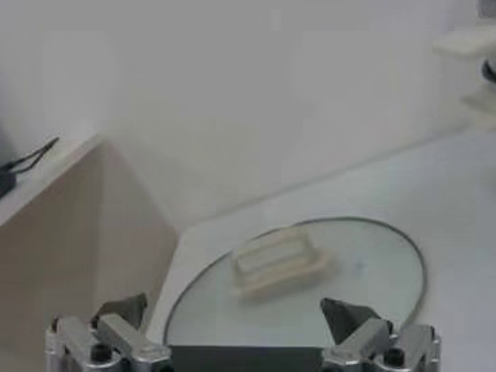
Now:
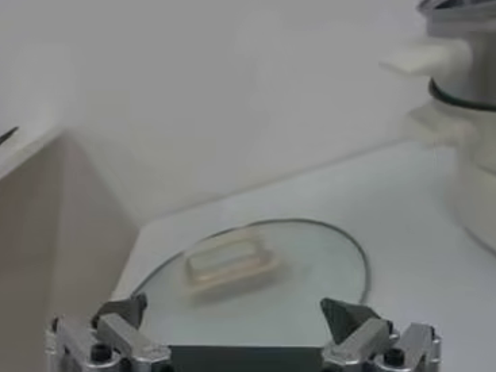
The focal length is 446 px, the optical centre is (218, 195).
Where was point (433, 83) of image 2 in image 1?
[487, 66]
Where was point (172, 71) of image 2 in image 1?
[208, 74]
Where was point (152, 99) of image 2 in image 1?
[189, 103]
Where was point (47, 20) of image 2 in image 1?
[85, 31]
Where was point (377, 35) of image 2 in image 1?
[417, 26]
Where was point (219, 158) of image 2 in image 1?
[258, 160]
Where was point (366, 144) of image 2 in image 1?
[410, 138]
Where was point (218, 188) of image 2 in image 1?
[258, 190]
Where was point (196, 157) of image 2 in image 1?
[235, 159]
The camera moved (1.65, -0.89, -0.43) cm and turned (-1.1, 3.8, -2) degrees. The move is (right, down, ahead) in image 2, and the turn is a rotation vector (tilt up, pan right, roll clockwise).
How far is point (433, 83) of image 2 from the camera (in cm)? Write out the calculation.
In image 1: (487, 66)
Lens distortion: small
Without the rotation = (487, 66) rotated by (1.1, -3.8, 2) degrees = (454, 70)
Shift in x = 454 - 433 = 21 px
Pixels from centre = 454 - 218 = 236 px
Depth = (focal length × move right - pixels from centre × move ahead) / shift = (446 × 1.65 - 236 × (-0.43)) / 21 = (735.9 - (-101.48)) / 21 = 837.38 / 21 = 39.9 cm
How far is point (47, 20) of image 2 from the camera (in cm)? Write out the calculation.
In image 1: (85, 31)
Lens distortion: small
Without the rotation = (85, 31) rotated by (1.1, -3.8, 2) degrees = (57, 12)
Shift in x = 57 - 47 = 10 px
Pixels from centre = 57 - 218 = -161 px
Depth = (focal length × move right - pixels from centre × move ahead) / shift = (446 × 1.65 - (-161) × (-0.43)) / 10 = (735.9 - 69.23) / 10 = 666.67 / 10 = 66.7 cm
